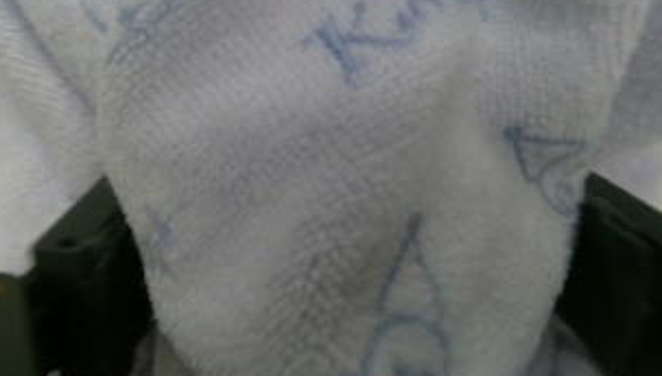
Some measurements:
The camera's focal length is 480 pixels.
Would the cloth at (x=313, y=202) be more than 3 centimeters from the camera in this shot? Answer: Yep.
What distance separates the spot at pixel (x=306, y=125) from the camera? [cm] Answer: 6.1 centimeters.
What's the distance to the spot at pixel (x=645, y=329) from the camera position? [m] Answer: 0.076 meters.
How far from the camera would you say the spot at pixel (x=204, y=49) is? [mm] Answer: 62 millimeters.
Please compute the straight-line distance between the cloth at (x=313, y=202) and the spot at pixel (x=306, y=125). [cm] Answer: 1.0 centimeters.
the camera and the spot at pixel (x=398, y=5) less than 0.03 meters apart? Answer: Nope.
